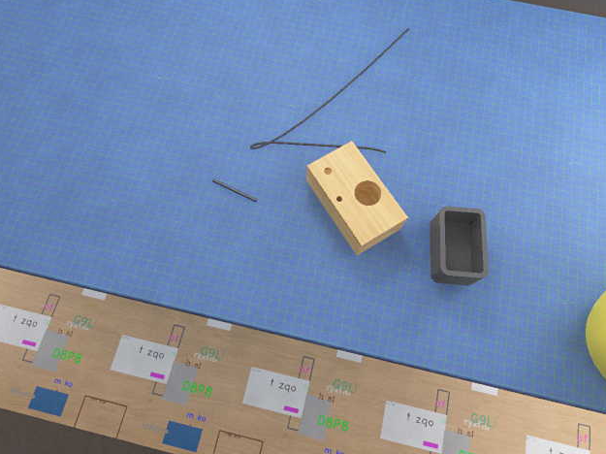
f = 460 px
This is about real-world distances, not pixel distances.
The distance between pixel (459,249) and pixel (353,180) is 193mm.
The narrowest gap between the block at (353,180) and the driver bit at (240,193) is 85mm.
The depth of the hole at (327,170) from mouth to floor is 7mm.
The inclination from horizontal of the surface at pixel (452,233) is 0 degrees.
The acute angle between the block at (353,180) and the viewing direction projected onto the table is 35 degrees.
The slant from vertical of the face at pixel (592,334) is 15 degrees.
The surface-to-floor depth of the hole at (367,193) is 43mm.
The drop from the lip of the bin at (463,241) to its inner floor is 45mm.
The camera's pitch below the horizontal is 71 degrees.
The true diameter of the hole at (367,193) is 40mm.
